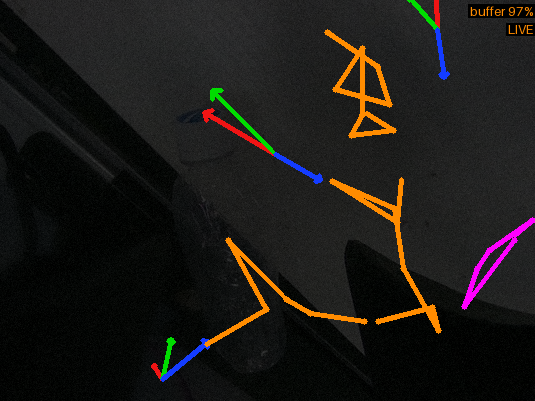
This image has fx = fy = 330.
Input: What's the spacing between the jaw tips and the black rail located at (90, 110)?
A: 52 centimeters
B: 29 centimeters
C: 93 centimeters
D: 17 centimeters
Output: D
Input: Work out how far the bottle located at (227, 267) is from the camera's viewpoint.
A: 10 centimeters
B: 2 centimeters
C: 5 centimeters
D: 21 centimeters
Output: D
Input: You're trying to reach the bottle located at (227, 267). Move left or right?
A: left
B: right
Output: A
